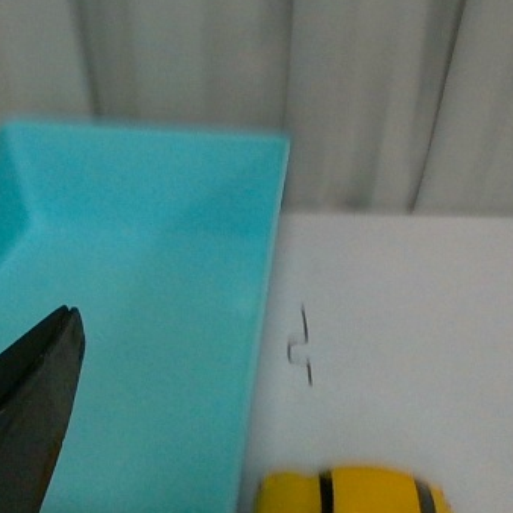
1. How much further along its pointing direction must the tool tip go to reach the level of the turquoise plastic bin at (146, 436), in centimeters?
16.6 centimeters
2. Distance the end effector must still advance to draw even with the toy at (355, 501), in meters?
0.106 meters
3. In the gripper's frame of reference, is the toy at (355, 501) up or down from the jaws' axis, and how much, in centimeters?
22.2 centimeters down
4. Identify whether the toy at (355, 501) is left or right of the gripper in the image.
Right
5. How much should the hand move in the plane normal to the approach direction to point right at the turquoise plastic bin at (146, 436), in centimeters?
7.9 centimeters left, 25.0 centimeters down
